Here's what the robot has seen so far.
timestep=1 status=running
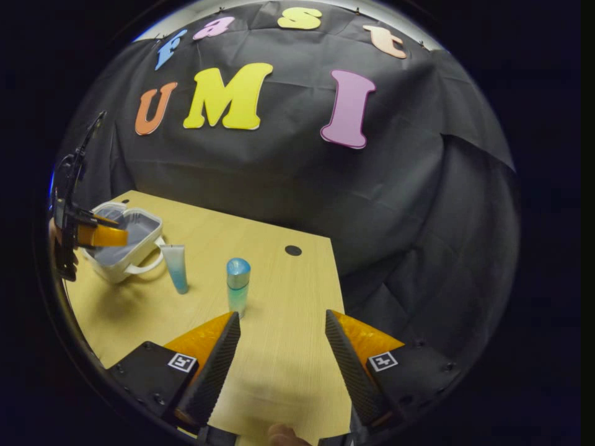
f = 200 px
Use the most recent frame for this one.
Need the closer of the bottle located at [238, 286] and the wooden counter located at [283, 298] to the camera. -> the bottle
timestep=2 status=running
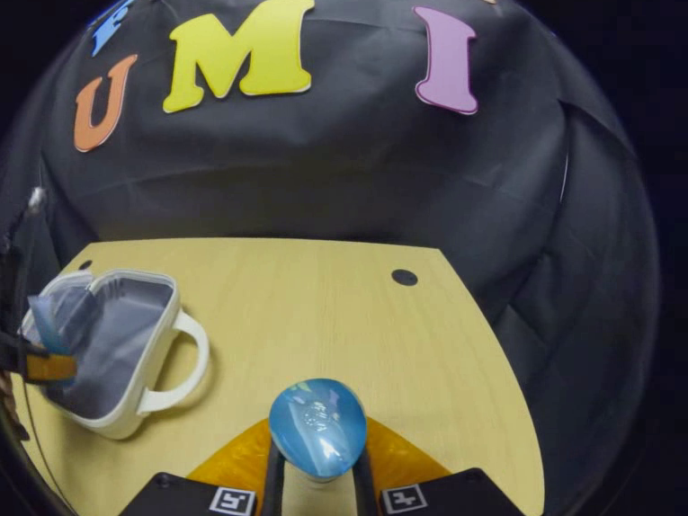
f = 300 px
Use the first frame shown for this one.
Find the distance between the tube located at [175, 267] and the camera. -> roughly 31.5 centimeters
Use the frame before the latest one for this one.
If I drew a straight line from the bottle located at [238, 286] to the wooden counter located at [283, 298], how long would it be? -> roughly 17.9 centimeters
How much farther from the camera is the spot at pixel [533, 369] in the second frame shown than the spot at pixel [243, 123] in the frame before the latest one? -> 18.2 centimeters
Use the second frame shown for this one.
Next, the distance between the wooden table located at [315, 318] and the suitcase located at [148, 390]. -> roughly 27.1 centimeters
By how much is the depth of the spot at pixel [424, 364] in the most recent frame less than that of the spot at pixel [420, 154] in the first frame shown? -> 25.7 centimeters
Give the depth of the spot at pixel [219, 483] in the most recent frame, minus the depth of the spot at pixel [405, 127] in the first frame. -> -53.8 centimeters
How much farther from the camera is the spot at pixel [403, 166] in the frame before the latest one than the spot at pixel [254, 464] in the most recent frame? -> 58.6 centimeters
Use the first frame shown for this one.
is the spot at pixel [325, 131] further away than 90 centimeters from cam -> no
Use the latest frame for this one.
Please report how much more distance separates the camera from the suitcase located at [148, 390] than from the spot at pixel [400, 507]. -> roughly 17.5 centimeters
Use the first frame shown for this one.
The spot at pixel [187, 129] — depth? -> roughly 64.2 centimeters
